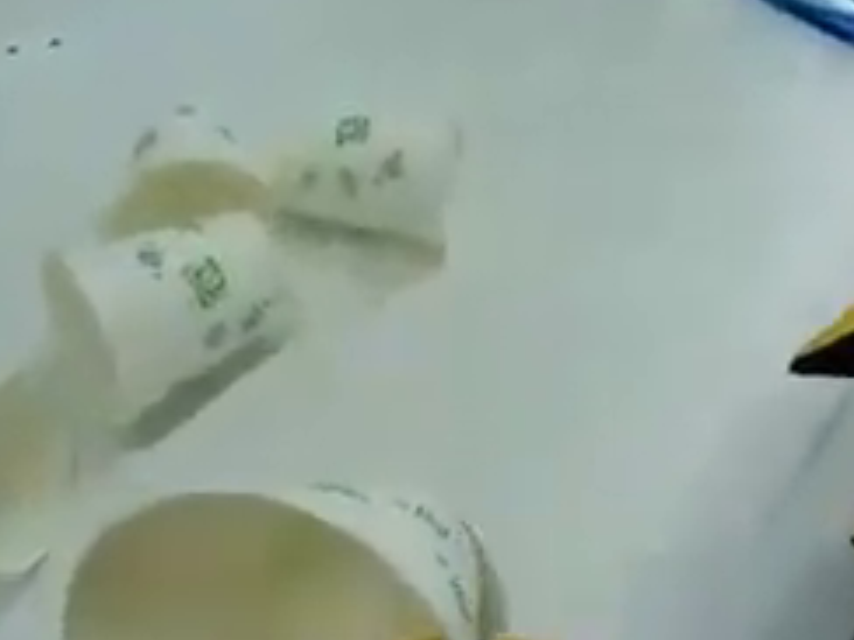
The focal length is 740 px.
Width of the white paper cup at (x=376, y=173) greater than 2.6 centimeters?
Yes.
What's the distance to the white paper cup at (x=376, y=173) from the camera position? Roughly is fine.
33 centimeters.
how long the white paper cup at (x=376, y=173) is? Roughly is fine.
8 centimeters.
